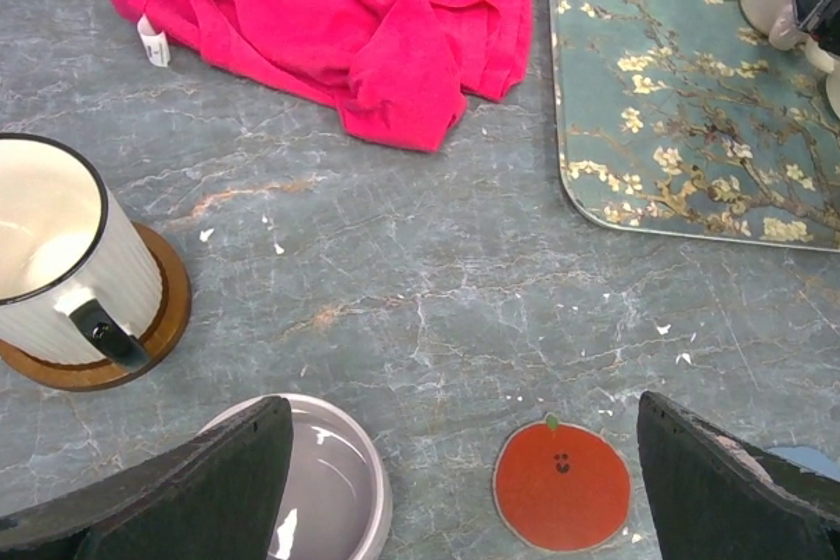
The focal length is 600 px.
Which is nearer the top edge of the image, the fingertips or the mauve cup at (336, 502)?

the fingertips

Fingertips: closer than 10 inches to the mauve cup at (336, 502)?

yes

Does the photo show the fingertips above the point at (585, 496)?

yes

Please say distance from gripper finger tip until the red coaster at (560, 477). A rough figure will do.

9 inches

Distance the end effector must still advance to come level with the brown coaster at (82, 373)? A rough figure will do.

5 inches

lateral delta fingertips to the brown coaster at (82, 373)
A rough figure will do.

8 inches to the left

